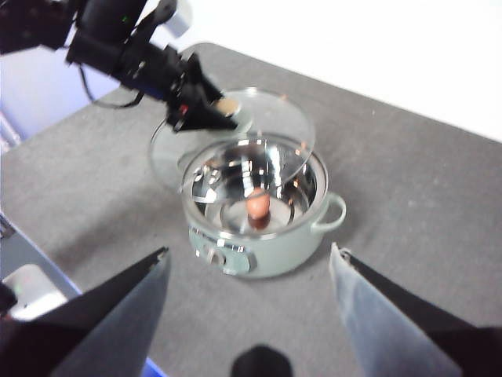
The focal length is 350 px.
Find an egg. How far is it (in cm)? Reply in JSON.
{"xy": [259, 203], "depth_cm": 58.1}
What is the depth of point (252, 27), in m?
1.01
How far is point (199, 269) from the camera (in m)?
0.61
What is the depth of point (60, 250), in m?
0.65
